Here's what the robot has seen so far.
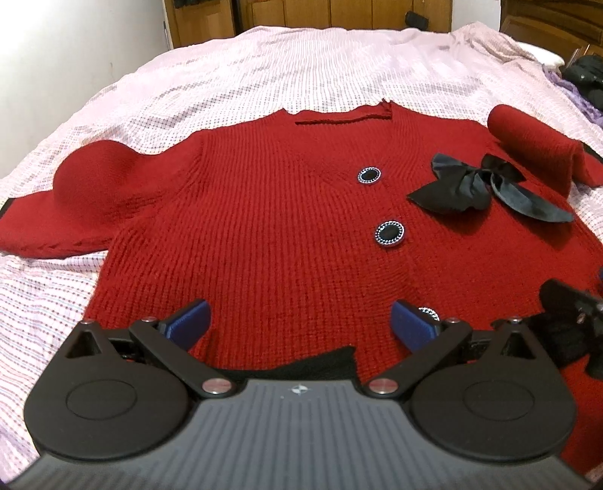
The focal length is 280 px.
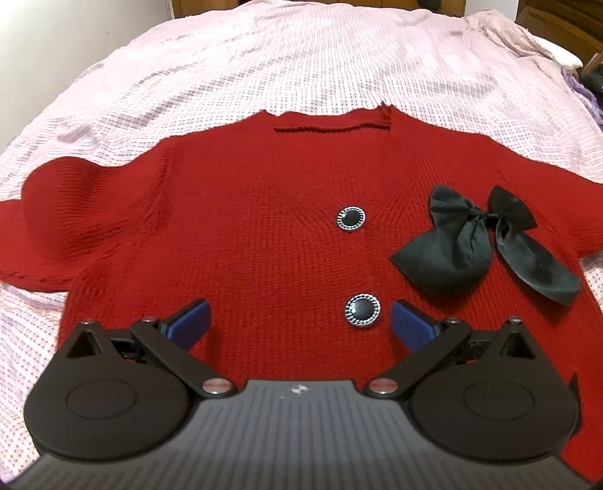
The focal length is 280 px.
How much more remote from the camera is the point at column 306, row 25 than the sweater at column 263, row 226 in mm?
403 mm
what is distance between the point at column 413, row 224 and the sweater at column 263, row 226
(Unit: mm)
111 mm
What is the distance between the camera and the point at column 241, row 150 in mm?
257 mm
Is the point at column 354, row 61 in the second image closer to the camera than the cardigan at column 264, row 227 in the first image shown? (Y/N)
N
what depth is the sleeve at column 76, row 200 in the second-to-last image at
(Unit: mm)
214 mm
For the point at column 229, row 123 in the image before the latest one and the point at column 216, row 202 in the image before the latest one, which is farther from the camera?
the point at column 229, row 123 in the image before the latest one
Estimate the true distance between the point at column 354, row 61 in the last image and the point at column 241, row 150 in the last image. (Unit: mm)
296 mm
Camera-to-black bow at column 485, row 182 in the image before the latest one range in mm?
225 mm
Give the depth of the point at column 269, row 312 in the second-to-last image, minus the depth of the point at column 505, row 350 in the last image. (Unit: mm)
89 mm
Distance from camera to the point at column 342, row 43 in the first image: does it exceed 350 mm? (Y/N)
Y
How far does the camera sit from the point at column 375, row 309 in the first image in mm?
157 mm
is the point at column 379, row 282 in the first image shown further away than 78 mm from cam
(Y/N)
Y
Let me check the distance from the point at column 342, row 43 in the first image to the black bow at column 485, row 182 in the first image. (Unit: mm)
777 mm
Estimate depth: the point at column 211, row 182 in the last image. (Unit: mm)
234 mm
